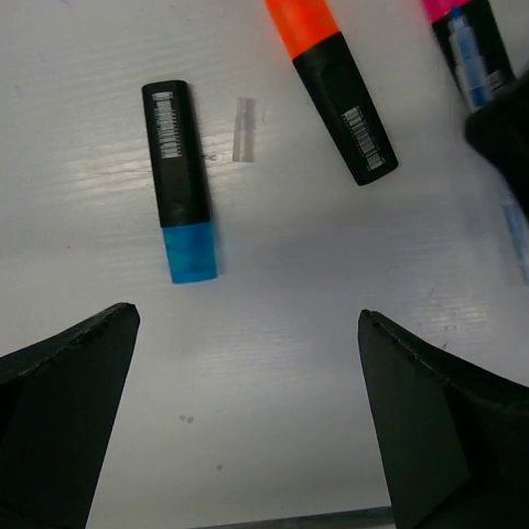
[request] How about the blue-capped highlighter @ 172,131, does it exceed 1.5 cm across?
[reply] Yes
[request] Please report the distance between the lens and the blue-capped highlighter @ 172,131. Tell me briefly.
[reply] 22.1 cm from the camera.
[request] How long is the blue-capped highlighter @ 172,131 please? Answer in a sentence.
[reply] I'd put the blue-capped highlighter @ 172,131 at 10.4 cm.
[request] Using depth, how far is the orange-capped highlighter @ 314,41 from the blue-capped highlighter @ 172,131? Tell me briefly.
[reply] About 8.2 cm, straight-line.
